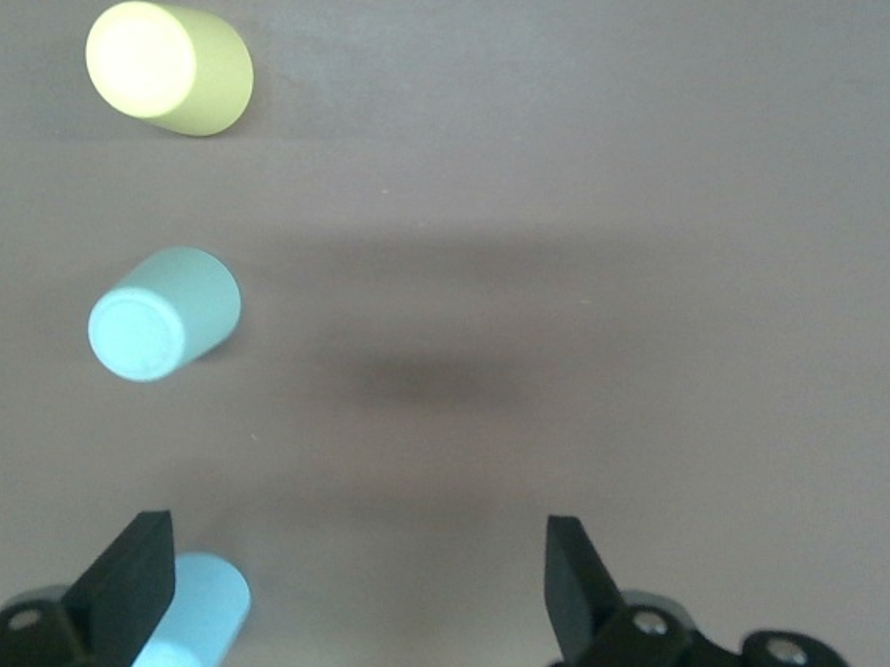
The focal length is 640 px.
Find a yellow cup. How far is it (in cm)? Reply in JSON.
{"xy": [169, 67], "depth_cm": 32.2}
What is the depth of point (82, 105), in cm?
40.7
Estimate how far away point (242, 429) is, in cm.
46.3
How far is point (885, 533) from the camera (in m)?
0.47
